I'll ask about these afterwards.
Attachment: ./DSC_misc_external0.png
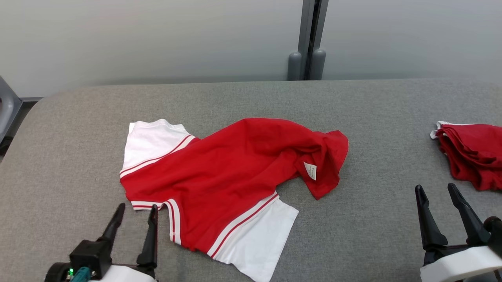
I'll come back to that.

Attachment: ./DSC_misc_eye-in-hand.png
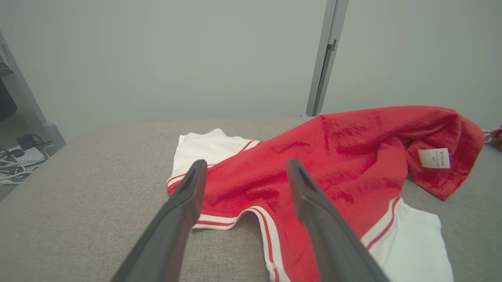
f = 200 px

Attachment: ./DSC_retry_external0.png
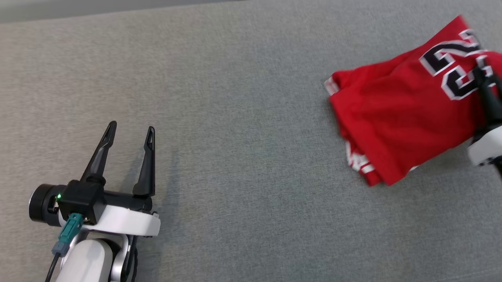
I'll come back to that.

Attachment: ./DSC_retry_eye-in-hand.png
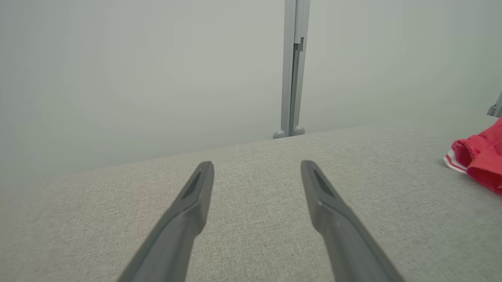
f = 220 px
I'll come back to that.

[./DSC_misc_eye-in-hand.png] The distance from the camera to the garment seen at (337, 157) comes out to thirty centimetres.
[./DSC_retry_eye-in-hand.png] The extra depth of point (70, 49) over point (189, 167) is seventeen centimetres.
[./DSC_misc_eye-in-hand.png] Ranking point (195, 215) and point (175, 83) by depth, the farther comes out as point (175, 83).
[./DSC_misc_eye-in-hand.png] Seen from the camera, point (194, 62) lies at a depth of sixty-six centimetres.
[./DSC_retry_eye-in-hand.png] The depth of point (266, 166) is thirty centimetres.
